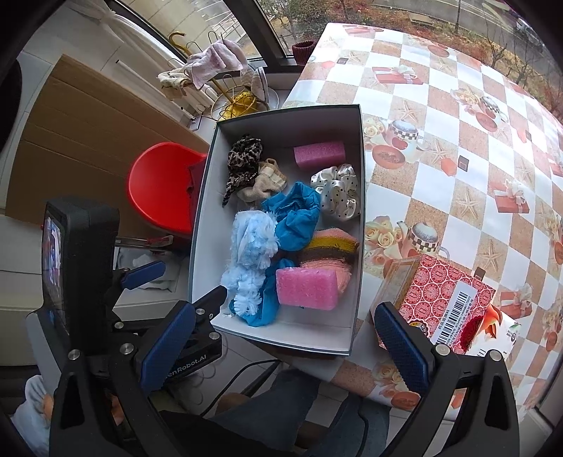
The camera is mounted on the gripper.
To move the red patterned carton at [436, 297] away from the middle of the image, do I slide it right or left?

right

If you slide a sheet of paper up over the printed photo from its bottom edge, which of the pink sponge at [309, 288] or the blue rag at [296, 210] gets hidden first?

the pink sponge

